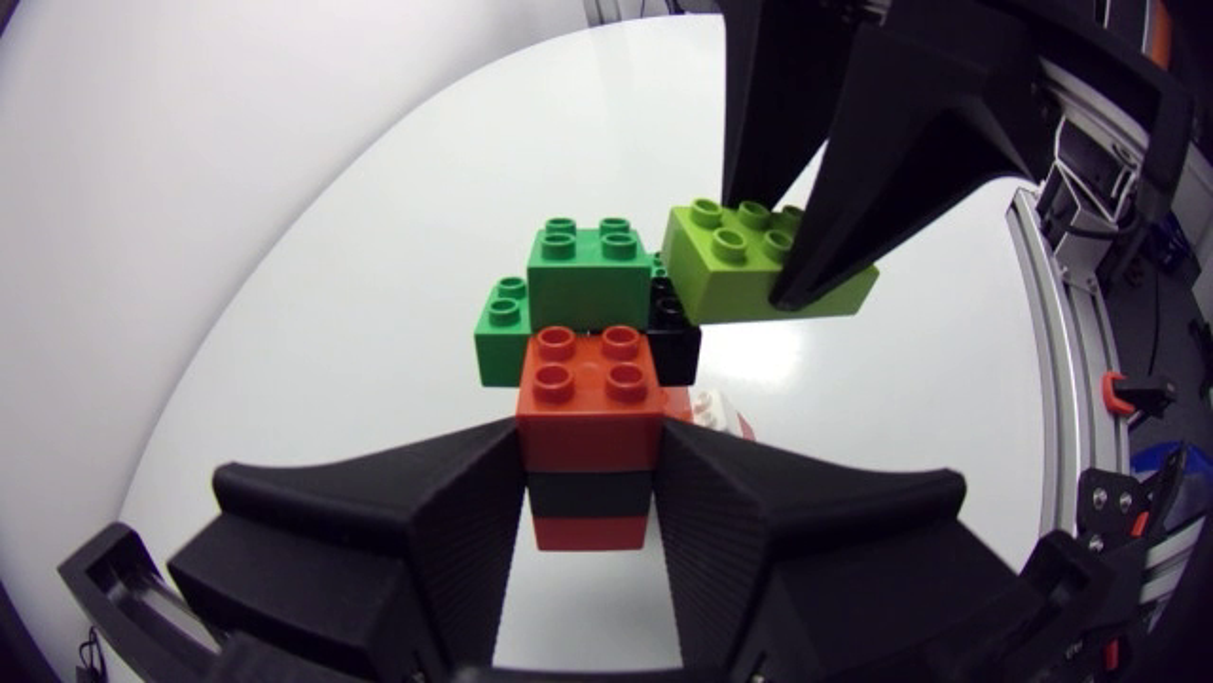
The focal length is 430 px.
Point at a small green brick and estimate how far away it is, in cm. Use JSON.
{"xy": [503, 329], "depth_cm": 11.3}
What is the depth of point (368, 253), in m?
0.422
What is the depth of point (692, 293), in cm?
10.9
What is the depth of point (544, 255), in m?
0.107
